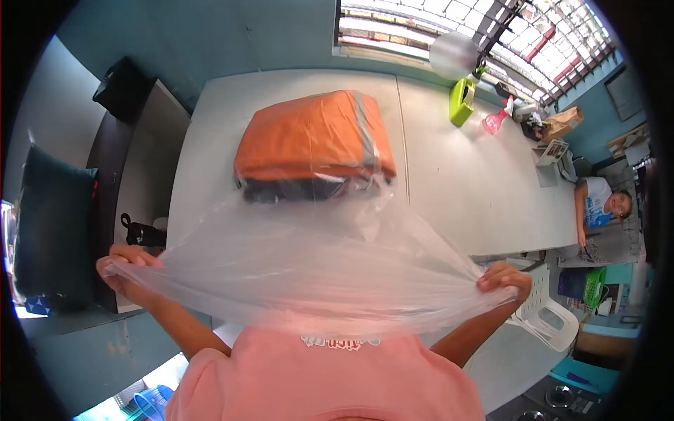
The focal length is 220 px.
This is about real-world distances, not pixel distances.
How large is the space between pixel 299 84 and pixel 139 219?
2.878 feet

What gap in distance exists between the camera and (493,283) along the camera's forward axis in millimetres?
192

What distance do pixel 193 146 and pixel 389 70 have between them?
77.1 centimetres

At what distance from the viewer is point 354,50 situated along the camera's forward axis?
61.3cm

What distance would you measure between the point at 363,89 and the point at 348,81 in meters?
0.065

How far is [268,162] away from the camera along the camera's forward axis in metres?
0.402

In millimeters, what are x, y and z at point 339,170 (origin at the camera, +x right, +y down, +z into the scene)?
(16, -78, 397)

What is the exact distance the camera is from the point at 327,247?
27.5 cm

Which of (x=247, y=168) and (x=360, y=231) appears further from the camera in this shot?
(x=247, y=168)

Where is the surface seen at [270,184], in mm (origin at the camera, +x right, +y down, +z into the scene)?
(-120, -55, 415)

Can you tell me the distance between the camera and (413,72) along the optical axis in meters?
0.665

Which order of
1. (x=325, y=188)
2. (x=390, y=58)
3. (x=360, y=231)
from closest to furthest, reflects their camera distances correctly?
1. (x=360, y=231)
2. (x=325, y=188)
3. (x=390, y=58)

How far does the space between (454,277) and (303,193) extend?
293 millimetres

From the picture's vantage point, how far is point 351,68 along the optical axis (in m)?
0.663

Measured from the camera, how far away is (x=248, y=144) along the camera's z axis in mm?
431

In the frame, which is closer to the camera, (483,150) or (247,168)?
(247,168)

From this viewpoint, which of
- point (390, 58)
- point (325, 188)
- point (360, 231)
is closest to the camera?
point (360, 231)

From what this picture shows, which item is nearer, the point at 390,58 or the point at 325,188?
the point at 325,188

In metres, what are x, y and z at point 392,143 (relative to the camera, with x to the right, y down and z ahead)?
(0.198, -0.219, 0.643)

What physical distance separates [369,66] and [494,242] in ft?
2.559

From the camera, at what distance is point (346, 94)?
48.7 cm

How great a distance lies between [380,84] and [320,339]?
795 millimetres

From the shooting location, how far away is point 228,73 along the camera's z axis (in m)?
0.640
